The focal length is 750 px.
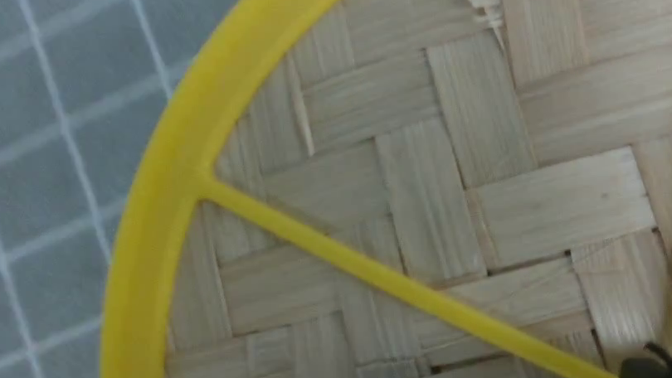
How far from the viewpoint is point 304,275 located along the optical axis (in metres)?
0.152

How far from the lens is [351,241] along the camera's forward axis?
0.493 ft

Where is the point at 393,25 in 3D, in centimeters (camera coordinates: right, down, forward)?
(1.2, -3.4, 15.6)

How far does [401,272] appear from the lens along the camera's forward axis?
5.79 inches

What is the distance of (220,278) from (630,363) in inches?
3.29

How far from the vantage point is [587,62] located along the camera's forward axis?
14.5 centimetres

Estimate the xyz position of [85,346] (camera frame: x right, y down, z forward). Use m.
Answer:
(-0.101, 0.065, 0.315)

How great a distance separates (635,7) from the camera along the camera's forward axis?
144mm

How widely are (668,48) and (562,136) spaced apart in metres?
0.026

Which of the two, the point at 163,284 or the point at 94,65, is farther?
the point at 94,65

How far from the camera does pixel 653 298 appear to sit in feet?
0.445

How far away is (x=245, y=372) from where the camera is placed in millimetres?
154

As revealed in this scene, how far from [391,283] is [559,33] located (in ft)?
0.197

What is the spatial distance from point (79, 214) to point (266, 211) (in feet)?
0.679

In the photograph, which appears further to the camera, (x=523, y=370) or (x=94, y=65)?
(x=94, y=65)

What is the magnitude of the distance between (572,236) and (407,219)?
0.033 meters

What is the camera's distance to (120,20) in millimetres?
342

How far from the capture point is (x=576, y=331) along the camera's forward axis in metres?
0.138

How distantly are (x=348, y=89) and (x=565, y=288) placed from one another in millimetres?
59

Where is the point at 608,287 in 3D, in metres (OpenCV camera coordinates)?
(0.052, 0.019, 0.138)
